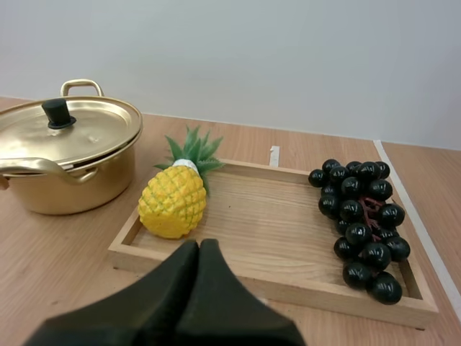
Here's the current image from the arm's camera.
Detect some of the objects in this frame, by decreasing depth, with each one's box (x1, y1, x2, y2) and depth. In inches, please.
- wooden tray: [109, 161, 438, 328], 11.4 in
- black grape bunch: [308, 159, 411, 305], 10.6 in
- gold pot with lid: [0, 79, 142, 215], 10.5 in
- yellow toy pineapple: [138, 127, 223, 239], 9.1 in

